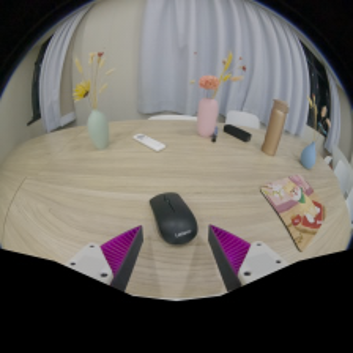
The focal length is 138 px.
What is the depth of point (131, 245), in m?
0.108
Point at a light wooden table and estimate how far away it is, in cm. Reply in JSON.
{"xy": [95, 197], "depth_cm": 25.4}
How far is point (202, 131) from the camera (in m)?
0.485
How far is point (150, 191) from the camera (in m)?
0.280
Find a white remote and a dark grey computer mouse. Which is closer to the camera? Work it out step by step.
White remote: at (149, 142), depth ≈ 43.2 cm
Dark grey computer mouse: at (172, 216), depth ≈ 20.0 cm
Comparison: 20.0 < 43.2
Answer: dark grey computer mouse
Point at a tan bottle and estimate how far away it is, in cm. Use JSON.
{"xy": [275, 130], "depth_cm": 36.7}
